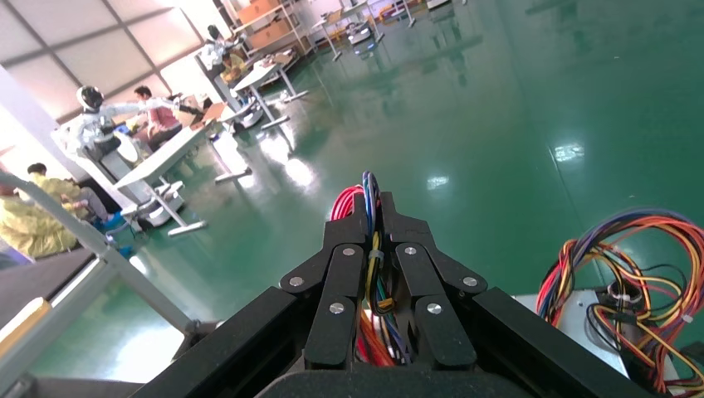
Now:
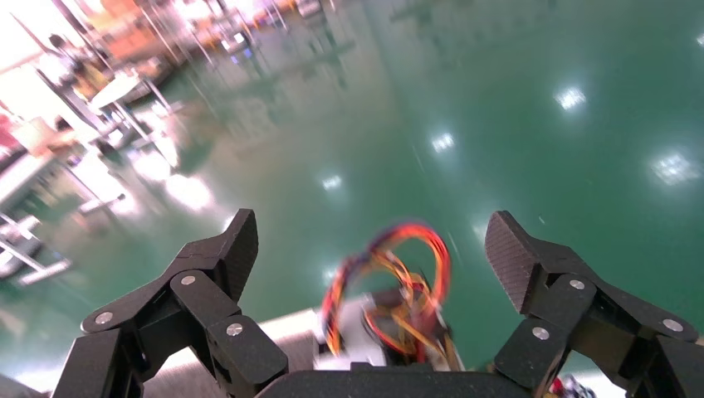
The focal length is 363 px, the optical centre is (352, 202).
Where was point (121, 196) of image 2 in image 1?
[249, 171]
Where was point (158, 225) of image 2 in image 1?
[273, 200]
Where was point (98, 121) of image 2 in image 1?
[236, 103]
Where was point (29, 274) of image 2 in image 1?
[174, 228]
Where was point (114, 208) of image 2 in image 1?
[241, 181]
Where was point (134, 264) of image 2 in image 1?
[252, 232]
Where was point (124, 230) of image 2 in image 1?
[248, 200]
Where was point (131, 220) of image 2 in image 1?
[254, 192]
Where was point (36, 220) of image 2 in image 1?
[181, 184]
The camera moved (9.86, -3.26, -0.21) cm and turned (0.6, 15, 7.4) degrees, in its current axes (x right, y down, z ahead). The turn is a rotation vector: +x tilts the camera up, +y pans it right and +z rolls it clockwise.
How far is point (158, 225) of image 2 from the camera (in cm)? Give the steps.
Match in image 1: (273, 200)
Lens distortion: small
Without the rotation = (273, 200) rotated by (-0.6, -15, -7.4) degrees = (166, 222)
Shift in x = 166 - 158 = 8 px, too small to triangulate
Depth ≈ 289.7 cm
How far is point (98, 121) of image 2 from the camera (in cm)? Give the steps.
Match in image 1: (236, 103)
Lens distortion: small
Without the rotation = (236, 103) rotated by (-0.6, -15, -7.4) degrees = (106, 118)
Shift in x = 106 - 98 = 8 px, too small to triangulate
Depth ≈ 477.2 cm
